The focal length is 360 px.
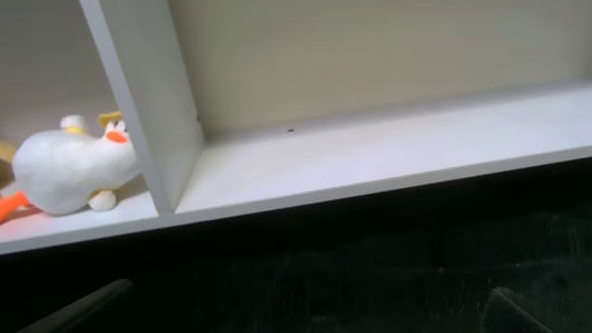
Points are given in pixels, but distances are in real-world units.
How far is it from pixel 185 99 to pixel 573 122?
0.403 metres

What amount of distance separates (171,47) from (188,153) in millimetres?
110

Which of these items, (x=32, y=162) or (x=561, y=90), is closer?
(x=32, y=162)

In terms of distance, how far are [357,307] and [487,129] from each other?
8.82 inches

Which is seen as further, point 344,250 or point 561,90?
point 561,90

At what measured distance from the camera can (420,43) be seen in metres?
0.431

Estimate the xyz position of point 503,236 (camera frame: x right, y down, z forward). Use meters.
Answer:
(0.195, 0.065, 0.326)

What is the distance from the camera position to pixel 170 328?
11.91 inches

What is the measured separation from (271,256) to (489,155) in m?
0.226

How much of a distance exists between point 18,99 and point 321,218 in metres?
0.371

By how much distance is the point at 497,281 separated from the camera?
0.283 m

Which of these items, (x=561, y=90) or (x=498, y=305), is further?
(x=561, y=90)

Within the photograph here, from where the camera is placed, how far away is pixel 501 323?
0.082 meters

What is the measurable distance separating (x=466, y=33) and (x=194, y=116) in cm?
33.8

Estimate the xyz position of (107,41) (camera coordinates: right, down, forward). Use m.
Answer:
(-0.128, -0.085, 0.254)

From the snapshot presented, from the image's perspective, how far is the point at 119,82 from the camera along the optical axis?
0.266 meters

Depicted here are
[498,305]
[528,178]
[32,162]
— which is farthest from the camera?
[528,178]

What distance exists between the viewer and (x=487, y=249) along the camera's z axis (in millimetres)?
316

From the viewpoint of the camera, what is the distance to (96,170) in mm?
310

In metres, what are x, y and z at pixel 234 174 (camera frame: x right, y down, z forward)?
(-0.059, 0.008, 0.355)

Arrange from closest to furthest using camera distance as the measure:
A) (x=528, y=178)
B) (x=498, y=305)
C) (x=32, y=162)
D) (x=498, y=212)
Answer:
(x=498, y=305)
(x=32, y=162)
(x=498, y=212)
(x=528, y=178)

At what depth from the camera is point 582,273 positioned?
27.4 centimetres

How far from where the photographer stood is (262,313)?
29.9cm
